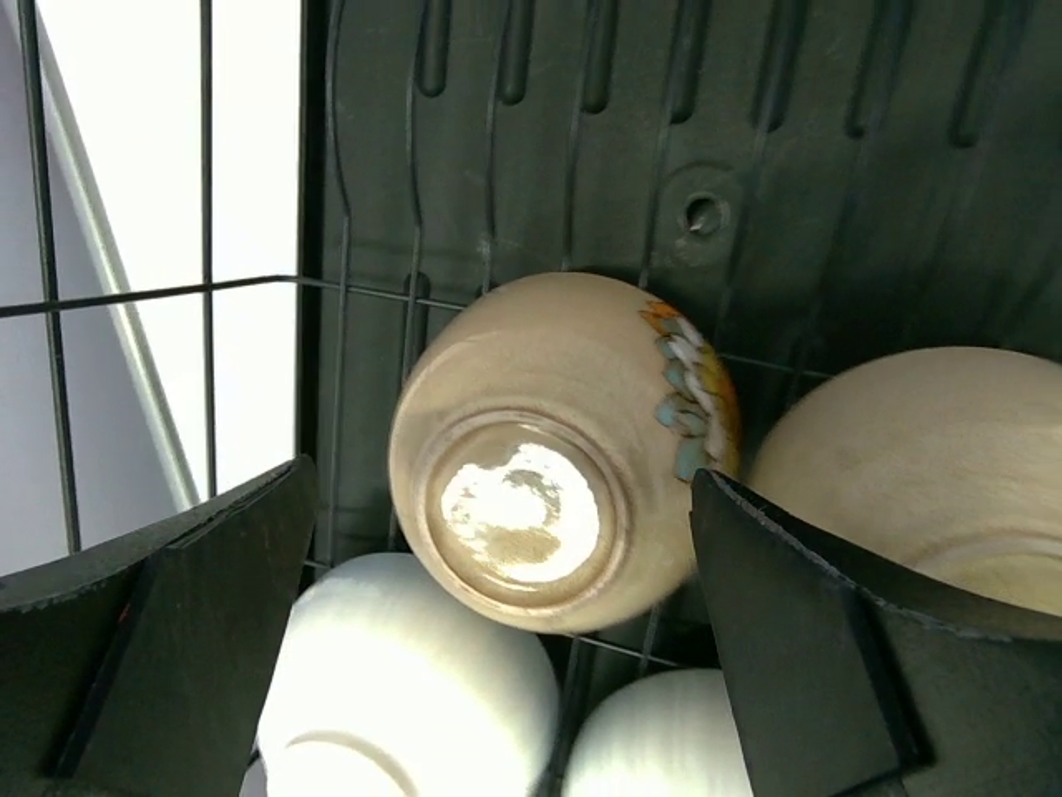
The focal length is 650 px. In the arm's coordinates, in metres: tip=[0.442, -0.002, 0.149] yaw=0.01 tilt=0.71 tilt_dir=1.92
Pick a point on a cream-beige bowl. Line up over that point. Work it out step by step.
Cream-beige bowl: at (548, 449)
Where the gripper would land: (522, 460)
Offset right in the image ≈ 0.007 m
Offset up in the image ≈ 0.003 m
Image right, in the arm's axes = (cos(yaw), sin(yaw)) = (cos(0.01), sin(0.01)) = (1.000, 0.010)
Image up, in the arm's axes = (-sin(yaw), cos(yaw)) = (-0.010, 1.000)
Move = offset right * image right + offset up * image up = 0.007 * (1.000, 0.010) + 0.003 * (-0.010, 1.000) = (0.007, 0.003) m
Goal = tip + move = (0.442, -0.002) + (0.007, 0.003) = (0.449, 0.001) m
Length of the move = sqrt(0.007^2 + 0.003^2) = 0.008 m
Lined up to begin with (within 0.02 m)? 0.008 < 0.02, so yes
